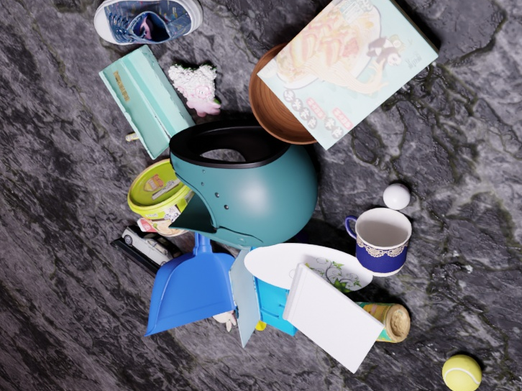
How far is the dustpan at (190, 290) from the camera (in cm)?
136.5
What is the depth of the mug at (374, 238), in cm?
106.6
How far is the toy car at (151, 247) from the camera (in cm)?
151.6
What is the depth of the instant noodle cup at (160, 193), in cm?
128.6
